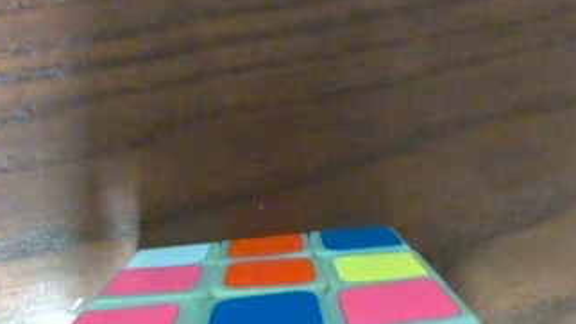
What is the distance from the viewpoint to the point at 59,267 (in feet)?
0.418

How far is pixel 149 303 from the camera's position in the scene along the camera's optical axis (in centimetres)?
9.0

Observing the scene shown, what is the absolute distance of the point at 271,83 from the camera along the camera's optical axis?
0.408 feet

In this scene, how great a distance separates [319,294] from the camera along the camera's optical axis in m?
0.086

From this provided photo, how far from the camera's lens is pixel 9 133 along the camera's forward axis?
12.5 cm

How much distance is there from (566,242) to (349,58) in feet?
0.212

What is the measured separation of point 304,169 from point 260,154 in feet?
0.033

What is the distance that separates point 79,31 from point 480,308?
10.6 centimetres

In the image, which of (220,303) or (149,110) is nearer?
(220,303)

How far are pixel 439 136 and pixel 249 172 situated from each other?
42 mm

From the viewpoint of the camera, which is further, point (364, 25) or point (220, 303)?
point (364, 25)

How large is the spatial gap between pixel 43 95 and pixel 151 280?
0.160ft

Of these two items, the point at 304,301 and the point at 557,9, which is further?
the point at 557,9

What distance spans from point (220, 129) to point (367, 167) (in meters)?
0.033

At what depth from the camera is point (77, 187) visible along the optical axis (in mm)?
126

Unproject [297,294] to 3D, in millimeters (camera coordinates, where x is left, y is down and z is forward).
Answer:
(-2, 20, 87)

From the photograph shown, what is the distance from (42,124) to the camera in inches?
4.90

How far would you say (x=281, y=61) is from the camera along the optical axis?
0.407ft

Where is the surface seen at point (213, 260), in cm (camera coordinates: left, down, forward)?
(1.4, 1.9, 11.3)

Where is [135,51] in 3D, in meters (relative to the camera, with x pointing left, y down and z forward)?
(0.032, -0.023, 0.123)

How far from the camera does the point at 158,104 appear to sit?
0.125 meters
